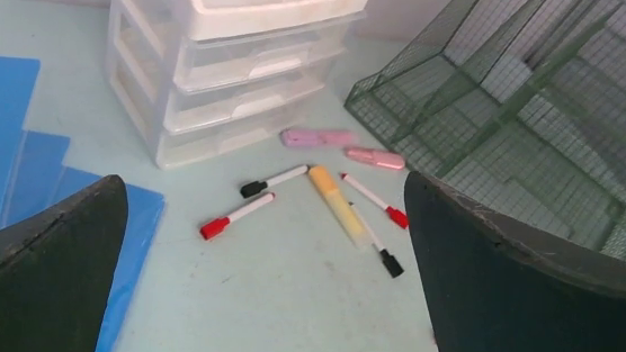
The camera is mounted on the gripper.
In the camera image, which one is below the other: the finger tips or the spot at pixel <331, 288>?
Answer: The spot at pixel <331, 288>.
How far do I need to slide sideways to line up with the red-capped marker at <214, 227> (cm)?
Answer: Left by 5.6 centimetres.
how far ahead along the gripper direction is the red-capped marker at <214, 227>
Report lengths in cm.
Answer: 16.5 centimetres.
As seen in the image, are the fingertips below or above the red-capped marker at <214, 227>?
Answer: Above.
